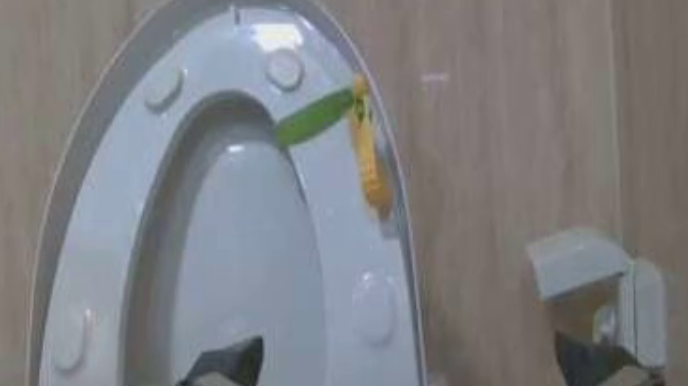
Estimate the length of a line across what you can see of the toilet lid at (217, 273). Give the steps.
Physical span: about 38.3 cm
Edge pixels: (33, 293), (412, 253)
Span in the image = sqrt((412 - 33)^2 + (293 - 253)^2) = 381 px
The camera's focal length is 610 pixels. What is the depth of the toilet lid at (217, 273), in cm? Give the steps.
Distance = focal length * physical span / span in the image = 610 * 38.3 / 381 = 61.3 cm
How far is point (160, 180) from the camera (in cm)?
62.6
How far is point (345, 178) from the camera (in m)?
0.589
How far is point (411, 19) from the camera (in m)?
0.902
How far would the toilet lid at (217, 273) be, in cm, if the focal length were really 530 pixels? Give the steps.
Distance = focal length * physical span / span in the image = 530 * 38.3 / 381 = 53.3 cm
